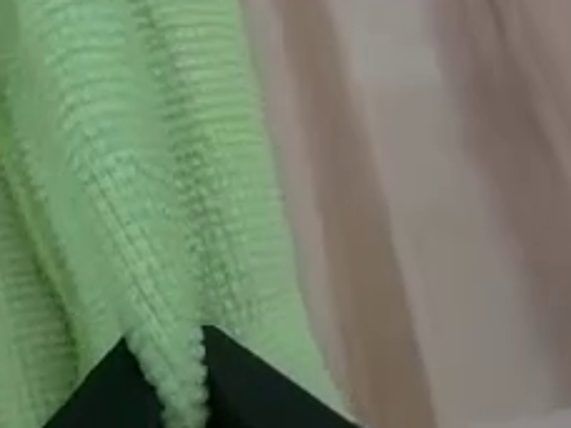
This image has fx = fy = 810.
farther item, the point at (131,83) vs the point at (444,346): The point at (444,346).
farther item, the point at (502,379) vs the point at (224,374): The point at (502,379).
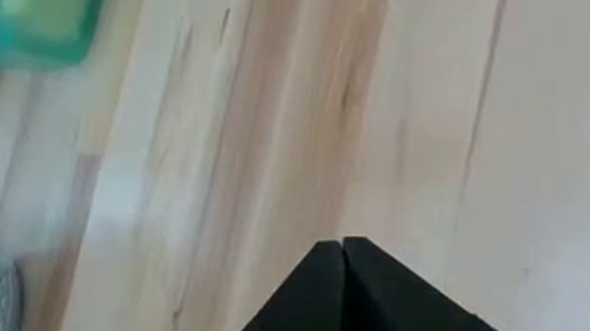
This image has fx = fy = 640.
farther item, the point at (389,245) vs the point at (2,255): The point at (2,255).
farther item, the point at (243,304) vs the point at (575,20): The point at (243,304).
